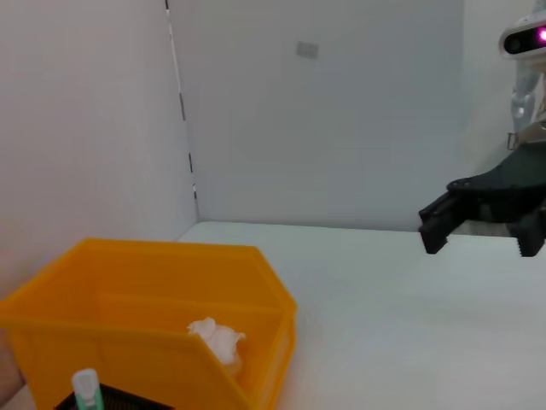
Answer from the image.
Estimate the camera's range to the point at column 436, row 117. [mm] 708
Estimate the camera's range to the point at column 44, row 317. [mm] 461
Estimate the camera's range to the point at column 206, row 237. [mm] 798
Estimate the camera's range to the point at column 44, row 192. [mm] 532
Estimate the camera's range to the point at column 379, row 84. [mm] 709
